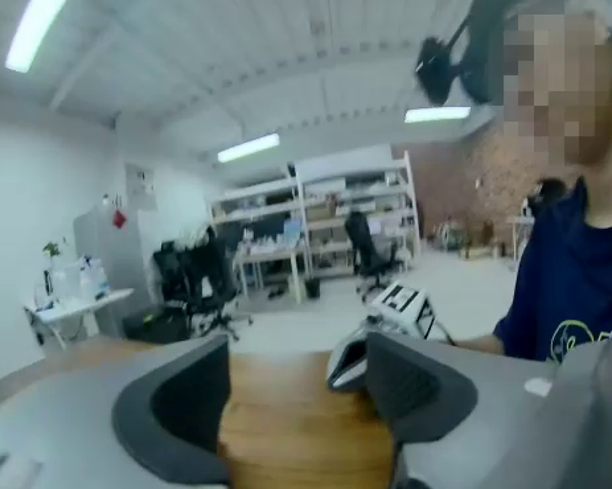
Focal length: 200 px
Q: depth of the surface at (247,259)
Answer in meters. Round it.
A: 2.7
Q: Would you say the surface at (345,420) or the surface at (332,292) is farther from the camera?
A: surface at (332,292)
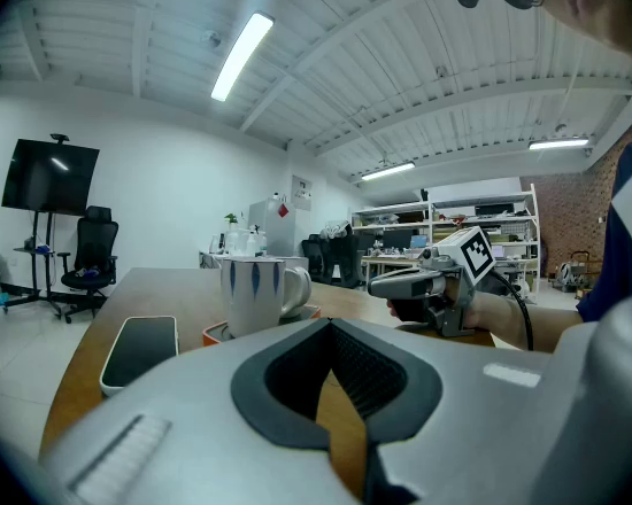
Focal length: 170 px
Q: depth of the surface at (224,144)
Answer in meters. Round it.
A: 2.2
Q: Would you say the surface at (430,188) or the surface at (426,153) is farther from the camera?
A: surface at (430,188)
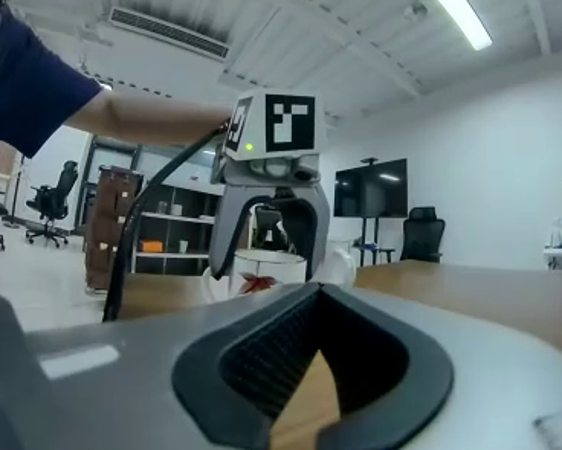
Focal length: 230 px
Q: depth of the surface at (394,258)
Answer in meters. Round it.
A: 2.8
Q: Would you say the surface at (478,226) or the surface at (439,119) is farther from the camera?
A: surface at (439,119)
